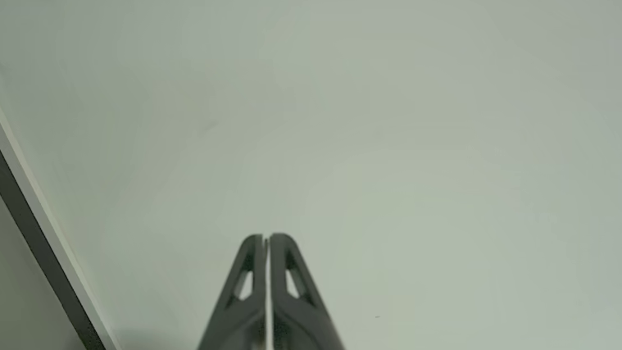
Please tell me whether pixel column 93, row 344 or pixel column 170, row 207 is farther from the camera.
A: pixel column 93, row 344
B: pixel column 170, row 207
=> A
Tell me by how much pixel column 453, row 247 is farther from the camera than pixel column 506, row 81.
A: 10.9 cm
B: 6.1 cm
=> A
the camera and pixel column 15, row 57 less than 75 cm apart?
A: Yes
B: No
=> A
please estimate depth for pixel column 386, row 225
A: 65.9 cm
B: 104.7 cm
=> A
